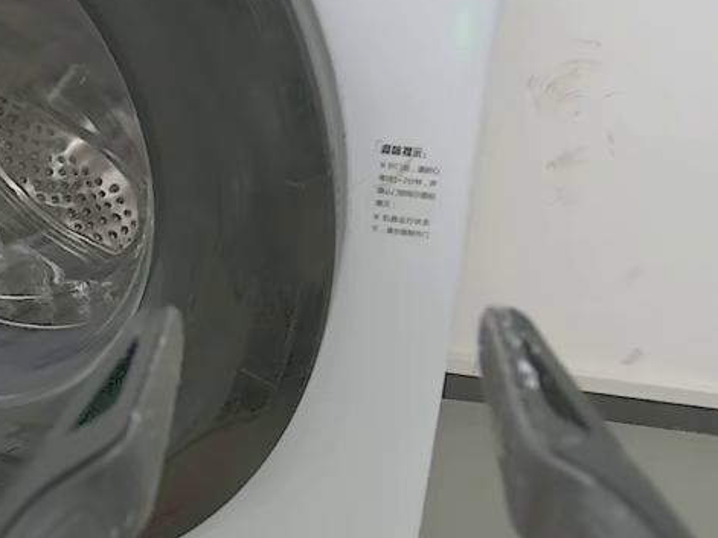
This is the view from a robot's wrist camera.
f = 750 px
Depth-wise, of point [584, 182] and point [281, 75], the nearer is point [281, 75].
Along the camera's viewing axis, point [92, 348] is 439 millimetres out.
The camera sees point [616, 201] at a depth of 955 millimetres.
